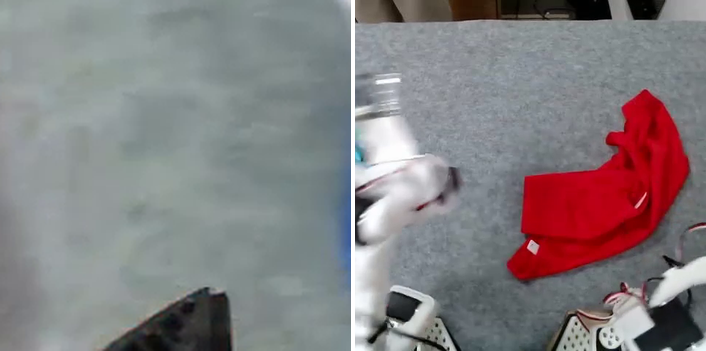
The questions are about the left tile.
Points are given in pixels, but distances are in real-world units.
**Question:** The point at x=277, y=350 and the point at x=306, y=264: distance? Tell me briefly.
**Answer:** Looks like 29 mm.

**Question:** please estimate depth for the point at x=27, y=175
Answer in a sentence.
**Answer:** It's about 237 mm away.

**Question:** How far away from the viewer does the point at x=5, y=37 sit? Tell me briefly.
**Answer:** 234 mm, roughly.

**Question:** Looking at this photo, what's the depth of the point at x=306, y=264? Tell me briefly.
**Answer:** Approximately 230 mm.

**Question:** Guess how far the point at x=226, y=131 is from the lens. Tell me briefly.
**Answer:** Approximately 229 mm.

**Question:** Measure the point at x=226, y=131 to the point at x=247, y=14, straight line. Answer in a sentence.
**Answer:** I get 35 mm.

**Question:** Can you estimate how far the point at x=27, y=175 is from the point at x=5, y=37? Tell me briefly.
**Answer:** Estimated: 41 mm.

